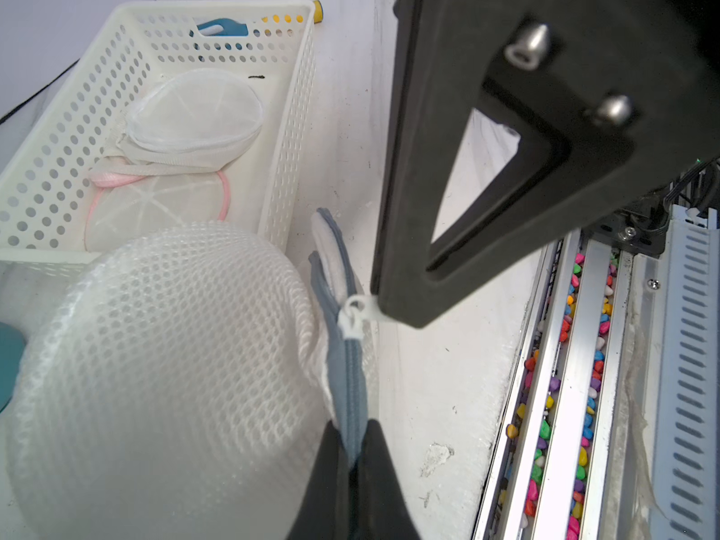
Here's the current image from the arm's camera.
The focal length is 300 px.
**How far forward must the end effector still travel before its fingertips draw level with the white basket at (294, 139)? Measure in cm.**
29.0 centimetres

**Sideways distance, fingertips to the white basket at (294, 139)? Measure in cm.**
Left: 6.9 centimetres

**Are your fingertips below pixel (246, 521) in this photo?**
No

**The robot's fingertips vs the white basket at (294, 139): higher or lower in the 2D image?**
Lower

